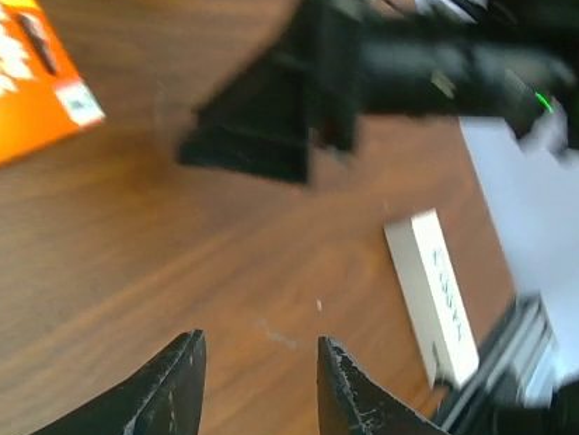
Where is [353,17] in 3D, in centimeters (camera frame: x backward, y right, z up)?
(-25.2, 2.9, 9.0)

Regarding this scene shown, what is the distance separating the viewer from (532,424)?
56.5 centimetres

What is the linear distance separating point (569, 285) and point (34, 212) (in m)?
0.77

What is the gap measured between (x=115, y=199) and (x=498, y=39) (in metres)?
0.23

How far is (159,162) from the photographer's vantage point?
35.9cm

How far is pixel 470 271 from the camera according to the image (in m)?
0.69

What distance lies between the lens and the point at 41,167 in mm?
297

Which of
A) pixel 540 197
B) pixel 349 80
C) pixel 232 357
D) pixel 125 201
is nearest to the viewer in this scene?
pixel 349 80

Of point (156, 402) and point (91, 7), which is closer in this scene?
point (156, 402)

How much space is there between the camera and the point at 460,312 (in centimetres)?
55.3

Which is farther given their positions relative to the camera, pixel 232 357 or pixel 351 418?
pixel 232 357

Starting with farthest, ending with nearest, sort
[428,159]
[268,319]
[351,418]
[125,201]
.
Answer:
1. [428,159]
2. [268,319]
3. [125,201]
4. [351,418]

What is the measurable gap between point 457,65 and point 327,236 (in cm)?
22.3

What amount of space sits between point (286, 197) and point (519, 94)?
209 millimetres

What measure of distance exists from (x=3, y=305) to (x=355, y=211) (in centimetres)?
33.0

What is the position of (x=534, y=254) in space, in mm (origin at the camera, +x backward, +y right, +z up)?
(-827, 373, -57)

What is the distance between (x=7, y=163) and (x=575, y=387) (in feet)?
1.79

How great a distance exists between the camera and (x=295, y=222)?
1.469 feet

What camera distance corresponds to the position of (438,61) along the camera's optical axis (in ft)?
0.92

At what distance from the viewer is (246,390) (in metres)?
0.36

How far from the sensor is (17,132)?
26.9 centimetres

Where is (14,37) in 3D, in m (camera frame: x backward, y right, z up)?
(-0.285, -0.141, 0.092)

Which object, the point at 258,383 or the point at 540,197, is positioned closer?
the point at 258,383
